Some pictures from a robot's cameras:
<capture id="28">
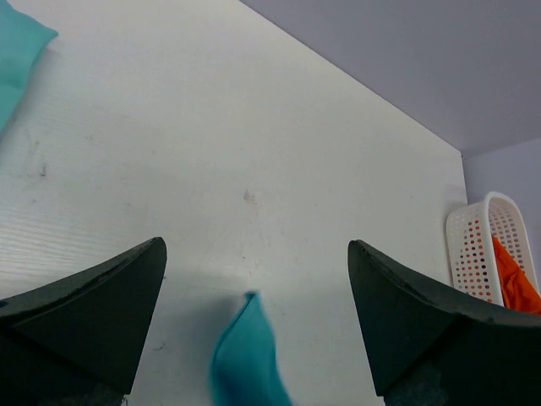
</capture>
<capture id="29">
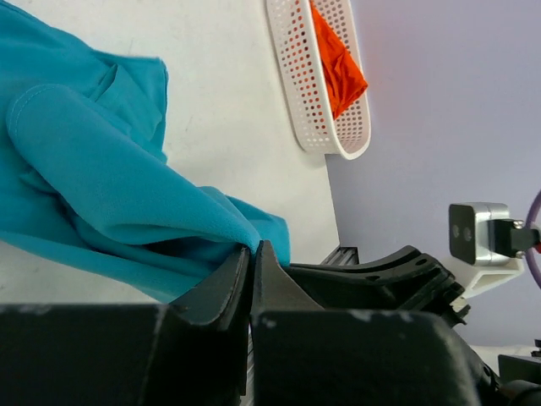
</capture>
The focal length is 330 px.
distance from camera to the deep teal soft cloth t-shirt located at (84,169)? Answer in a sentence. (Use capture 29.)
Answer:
The deep teal soft cloth t-shirt located at (84,169) lies at roughly 0.193 m from the camera.
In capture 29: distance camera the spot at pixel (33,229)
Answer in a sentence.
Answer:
The spot at pixel (33,229) is at a depth of 0.234 m.
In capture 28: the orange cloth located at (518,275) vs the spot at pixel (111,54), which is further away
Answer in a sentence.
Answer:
Looking at the orange cloth located at (518,275) and the spot at pixel (111,54), the one further back is the orange cloth located at (518,275).
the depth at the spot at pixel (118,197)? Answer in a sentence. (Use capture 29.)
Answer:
The spot at pixel (118,197) appears at a camera distance of 0.170 m.
